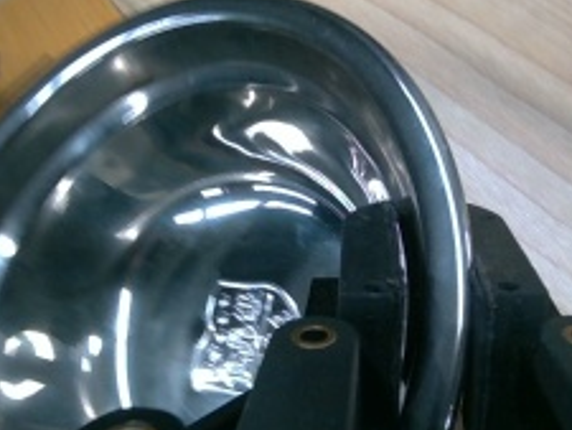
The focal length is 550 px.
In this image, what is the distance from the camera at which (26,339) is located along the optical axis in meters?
0.13

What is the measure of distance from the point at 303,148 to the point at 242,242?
0.03 m

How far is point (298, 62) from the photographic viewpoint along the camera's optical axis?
10.2cm

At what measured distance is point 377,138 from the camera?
95 mm

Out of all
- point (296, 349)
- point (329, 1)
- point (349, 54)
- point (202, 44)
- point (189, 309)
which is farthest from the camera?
point (329, 1)

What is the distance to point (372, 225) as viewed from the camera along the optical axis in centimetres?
8.7

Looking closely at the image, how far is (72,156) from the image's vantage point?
0.13m

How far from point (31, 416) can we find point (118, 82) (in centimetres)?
7.2

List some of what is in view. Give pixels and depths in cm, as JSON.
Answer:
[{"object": "shiny steel bowl", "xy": [151, 225], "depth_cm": 14.3}]

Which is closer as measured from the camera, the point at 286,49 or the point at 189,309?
the point at 286,49

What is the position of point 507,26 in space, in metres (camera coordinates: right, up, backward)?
(0.061, 0.052, -0.144)

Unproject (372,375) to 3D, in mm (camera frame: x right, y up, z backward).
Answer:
(11, -21, -71)

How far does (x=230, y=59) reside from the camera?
11.4cm

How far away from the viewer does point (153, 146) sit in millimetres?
135

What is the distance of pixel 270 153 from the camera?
0.13 m

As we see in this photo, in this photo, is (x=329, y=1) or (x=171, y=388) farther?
(x=329, y=1)

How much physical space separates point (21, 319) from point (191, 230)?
4.1cm

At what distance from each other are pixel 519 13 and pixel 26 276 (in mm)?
140
